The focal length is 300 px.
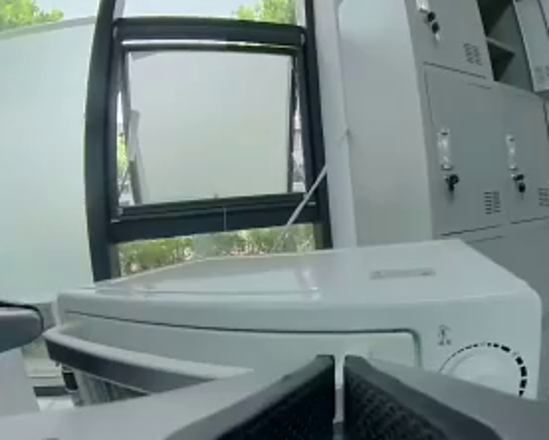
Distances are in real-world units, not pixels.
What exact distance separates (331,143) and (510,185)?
69.9 centimetres

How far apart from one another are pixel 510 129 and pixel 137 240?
139.2 cm

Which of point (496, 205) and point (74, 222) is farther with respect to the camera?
point (74, 222)

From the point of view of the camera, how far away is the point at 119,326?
9.69 inches

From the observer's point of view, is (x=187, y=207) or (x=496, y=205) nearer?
(x=496, y=205)

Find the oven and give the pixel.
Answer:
(335, 288)

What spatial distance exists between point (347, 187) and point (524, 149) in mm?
628

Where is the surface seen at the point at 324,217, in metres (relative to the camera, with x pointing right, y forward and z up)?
(0.216, 1.303, 0.012)

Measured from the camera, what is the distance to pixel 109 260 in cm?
112.4

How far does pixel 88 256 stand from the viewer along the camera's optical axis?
116.0 centimetres

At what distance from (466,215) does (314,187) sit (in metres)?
0.66

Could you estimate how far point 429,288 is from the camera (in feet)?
0.54

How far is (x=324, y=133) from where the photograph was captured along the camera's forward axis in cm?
127.4

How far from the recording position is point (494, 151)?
2.254 feet

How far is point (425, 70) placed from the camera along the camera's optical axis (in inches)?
25.14

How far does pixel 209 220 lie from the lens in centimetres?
123.0

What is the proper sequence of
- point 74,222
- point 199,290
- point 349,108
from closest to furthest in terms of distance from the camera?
point 199,290 < point 349,108 < point 74,222

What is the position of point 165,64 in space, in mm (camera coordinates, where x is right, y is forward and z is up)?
(-521, 1284, 701)
